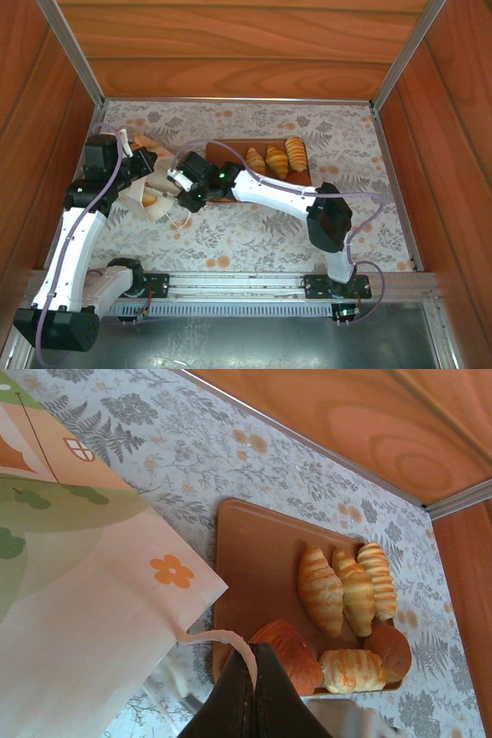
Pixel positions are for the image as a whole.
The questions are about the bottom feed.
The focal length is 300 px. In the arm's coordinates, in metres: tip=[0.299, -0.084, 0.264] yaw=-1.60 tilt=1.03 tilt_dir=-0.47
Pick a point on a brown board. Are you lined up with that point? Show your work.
Brown board: pixel (254, 546)
Going straight down, the gripper lands at: (100, 677)
Offset right in the image: about 0.179 m
Offset up in the image: about 0.184 m
Image right, in the arm's axes = (cos(yaw), sin(yaw)) = (cos(-1.60), sin(-1.60)) = (-0.029, -1.000)
Image up, in the arm's axes = (-sin(yaw), cos(yaw)) = (1.000, -0.029)
Move = offset right * image right + offset up * image up = 0.179 * (-0.029, -1.000) + 0.184 * (1.000, -0.029) = (0.179, -0.184) m
Target = tip + move = (0.299, -0.084) + (0.179, -0.184) = (0.478, -0.268) m
Length of the move = sqrt(0.179^2 + (-0.184)^2) = 0.257 m
Lined up (within 0.02 m)? 0.257 >= 0.02, so no
